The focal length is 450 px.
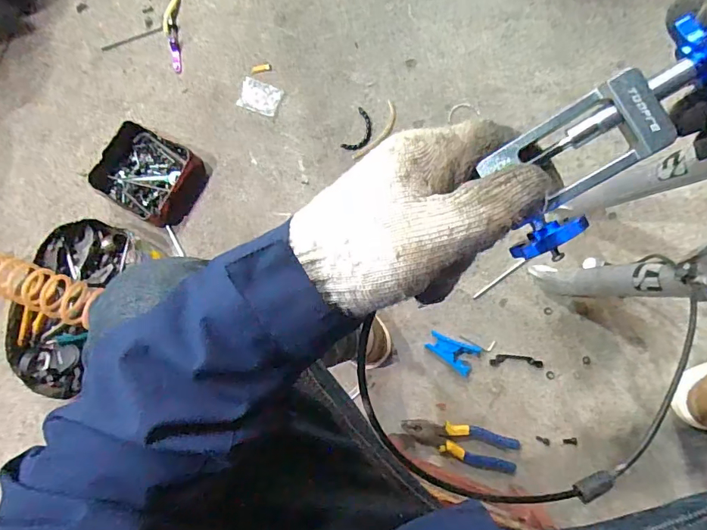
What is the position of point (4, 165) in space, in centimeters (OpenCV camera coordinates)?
(-66.9, -19.0, 86.9)

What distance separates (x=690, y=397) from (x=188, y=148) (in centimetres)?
93.5

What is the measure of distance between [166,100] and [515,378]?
816 mm

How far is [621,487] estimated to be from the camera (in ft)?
2.390

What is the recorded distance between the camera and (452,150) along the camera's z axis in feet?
0.712

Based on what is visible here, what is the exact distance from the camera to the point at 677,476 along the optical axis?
2.359ft

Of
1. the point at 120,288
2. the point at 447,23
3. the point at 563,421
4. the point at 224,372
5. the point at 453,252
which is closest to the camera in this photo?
the point at 453,252

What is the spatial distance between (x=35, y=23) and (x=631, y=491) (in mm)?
1359

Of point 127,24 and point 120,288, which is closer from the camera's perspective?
point 120,288

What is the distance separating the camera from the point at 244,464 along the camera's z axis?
30.8 centimetres

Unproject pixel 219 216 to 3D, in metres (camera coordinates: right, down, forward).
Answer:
(-0.249, -0.089, 0.841)

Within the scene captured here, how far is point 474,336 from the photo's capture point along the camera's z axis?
79.4 cm

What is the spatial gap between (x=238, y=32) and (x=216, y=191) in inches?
12.09

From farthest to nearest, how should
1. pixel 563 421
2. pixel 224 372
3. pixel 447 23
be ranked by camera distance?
pixel 447 23 → pixel 563 421 → pixel 224 372

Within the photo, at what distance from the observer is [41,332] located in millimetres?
805

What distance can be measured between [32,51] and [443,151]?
101.6cm

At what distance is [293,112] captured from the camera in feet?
2.785

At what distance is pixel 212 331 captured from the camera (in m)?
0.223

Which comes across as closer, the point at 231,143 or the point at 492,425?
the point at 492,425

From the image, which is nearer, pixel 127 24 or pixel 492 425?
pixel 492 425

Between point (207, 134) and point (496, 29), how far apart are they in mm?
565

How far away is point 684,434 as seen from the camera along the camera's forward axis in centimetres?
73.6

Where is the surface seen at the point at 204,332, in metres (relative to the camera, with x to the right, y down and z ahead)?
(-0.074, 0.033, 0.225)
